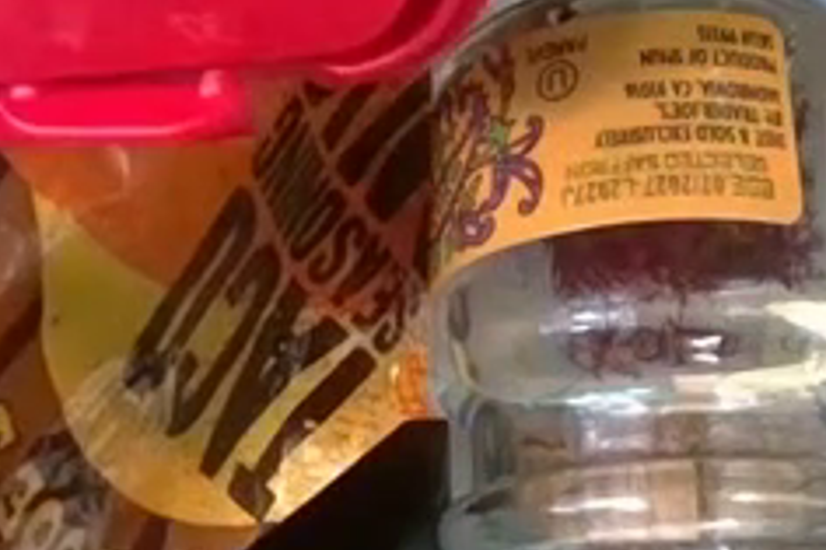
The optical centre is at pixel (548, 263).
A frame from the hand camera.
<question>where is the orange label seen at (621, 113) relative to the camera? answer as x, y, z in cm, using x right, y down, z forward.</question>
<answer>(0.6, -1.2, 9.1)</answer>
